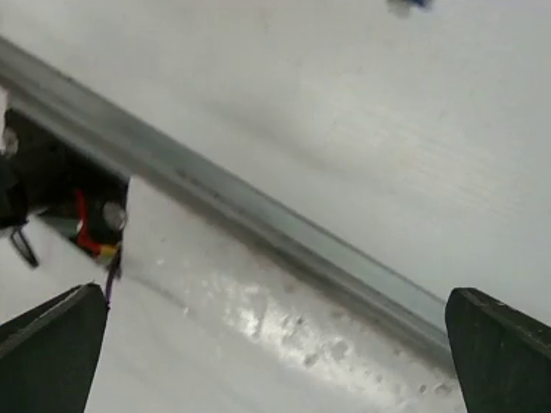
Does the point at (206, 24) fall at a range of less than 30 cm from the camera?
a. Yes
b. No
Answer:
b
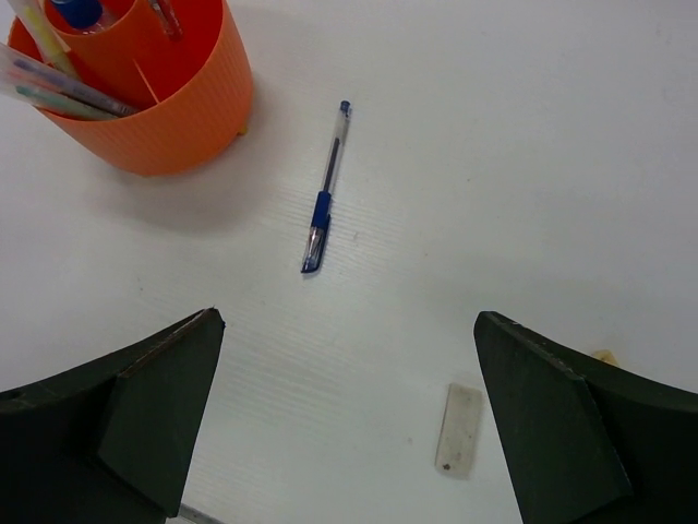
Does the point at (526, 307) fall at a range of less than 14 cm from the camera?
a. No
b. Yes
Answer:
a
